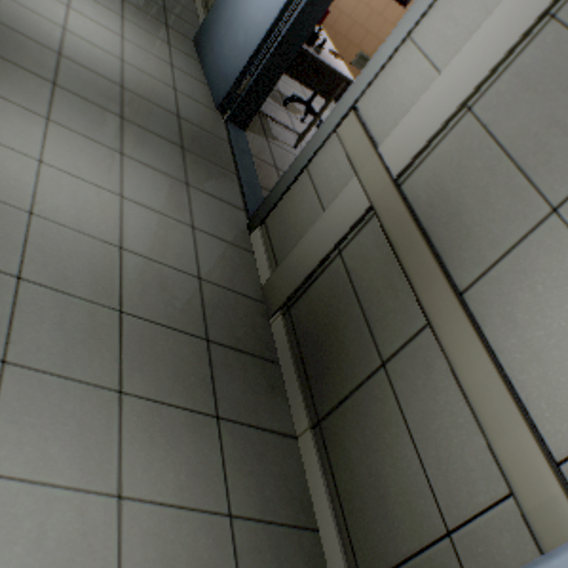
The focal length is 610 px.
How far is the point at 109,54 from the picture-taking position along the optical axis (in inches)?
199

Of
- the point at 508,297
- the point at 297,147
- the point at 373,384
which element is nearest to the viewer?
the point at 508,297

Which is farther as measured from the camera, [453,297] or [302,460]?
[302,460]

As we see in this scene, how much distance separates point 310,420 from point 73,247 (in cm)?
151

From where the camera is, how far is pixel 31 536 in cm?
194

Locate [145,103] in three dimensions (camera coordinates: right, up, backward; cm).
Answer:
(-111, 141, -481)

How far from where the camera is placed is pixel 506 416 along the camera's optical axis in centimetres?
216

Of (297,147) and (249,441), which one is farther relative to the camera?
(297,147)

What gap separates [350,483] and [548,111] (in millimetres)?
1788

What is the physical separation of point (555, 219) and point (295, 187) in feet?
6.59

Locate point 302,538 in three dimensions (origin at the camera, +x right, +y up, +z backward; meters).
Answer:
(0.08, -1.13, -2.66)

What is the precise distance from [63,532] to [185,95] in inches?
166

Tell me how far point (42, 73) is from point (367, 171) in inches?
94.7

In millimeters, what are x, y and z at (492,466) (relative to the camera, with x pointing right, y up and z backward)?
(743, -658, -2191)

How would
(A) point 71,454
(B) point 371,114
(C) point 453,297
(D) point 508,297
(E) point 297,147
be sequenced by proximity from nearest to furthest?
1. (A) point 71,454
2. (D) point 508,297
3. (C) point 453,297
4. (B) point 371,114
5. (E) point 297,147

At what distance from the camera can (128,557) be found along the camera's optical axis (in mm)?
2102

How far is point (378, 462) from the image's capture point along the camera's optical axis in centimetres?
263

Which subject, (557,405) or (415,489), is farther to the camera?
(415,489)

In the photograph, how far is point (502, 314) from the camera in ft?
7.83

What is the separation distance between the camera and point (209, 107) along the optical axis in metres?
5.58

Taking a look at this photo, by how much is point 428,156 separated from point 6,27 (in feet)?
10.4

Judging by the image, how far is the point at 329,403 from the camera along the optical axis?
3033 millimetres

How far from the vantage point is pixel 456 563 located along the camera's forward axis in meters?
2.17
